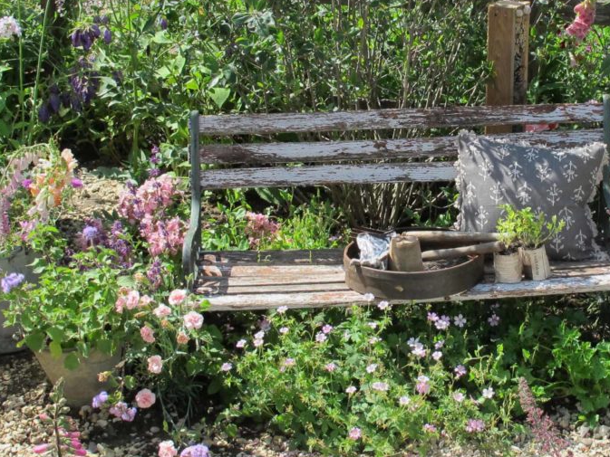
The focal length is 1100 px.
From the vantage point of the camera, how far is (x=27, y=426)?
3.83 metres

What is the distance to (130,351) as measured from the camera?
3.71 meters

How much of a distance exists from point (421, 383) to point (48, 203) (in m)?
1.50

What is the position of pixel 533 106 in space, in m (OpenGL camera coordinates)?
(0.89, 0.47, -4.19)

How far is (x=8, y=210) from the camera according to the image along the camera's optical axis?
414cm

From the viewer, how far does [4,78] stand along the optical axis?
5.40 meters

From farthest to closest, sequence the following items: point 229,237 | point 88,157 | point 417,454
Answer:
point 88,157 > point 229,237 > point 417,454

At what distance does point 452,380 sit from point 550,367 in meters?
0.34

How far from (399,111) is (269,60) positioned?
0.55 meters

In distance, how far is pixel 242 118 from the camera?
4203 millimetres

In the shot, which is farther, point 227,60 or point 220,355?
point 227,60

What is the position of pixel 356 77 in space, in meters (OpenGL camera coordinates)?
(0.21, 0.62, -4.48)

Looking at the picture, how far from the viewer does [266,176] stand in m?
4.26

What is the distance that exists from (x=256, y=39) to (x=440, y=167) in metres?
0.91

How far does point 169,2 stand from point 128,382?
1.76 meters

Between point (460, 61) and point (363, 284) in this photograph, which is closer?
point (363, 284)

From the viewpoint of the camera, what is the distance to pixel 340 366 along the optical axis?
149 inches

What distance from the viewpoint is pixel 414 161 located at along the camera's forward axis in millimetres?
4565

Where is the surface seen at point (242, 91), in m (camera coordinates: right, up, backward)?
(-0.27, 0.59, -4.75)

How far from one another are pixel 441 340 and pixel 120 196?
154 cm

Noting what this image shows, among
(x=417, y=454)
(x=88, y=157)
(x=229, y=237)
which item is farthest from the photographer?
(x=88, y=157)

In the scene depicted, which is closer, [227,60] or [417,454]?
[417,454]

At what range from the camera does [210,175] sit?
4.25 metres
